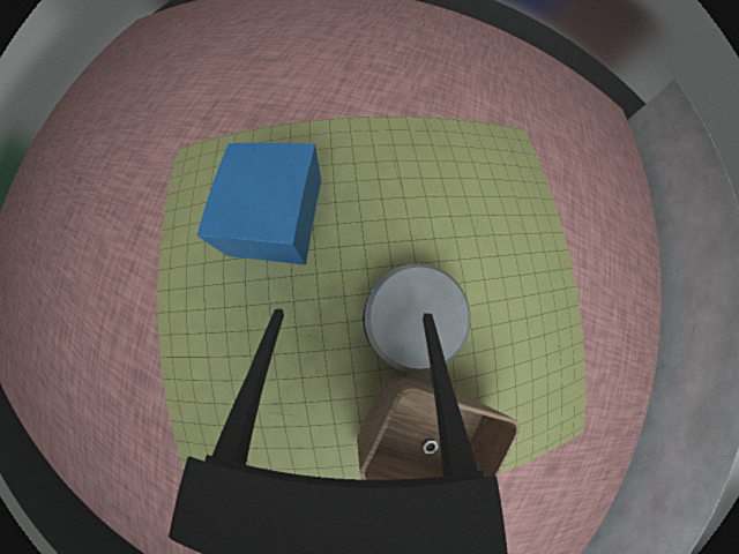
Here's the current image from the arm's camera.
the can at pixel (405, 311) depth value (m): 0.20
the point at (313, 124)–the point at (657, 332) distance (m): 0.61
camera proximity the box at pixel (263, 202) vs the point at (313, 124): box at pixel (263, 202)
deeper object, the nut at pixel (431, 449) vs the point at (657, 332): point at (657, 332)
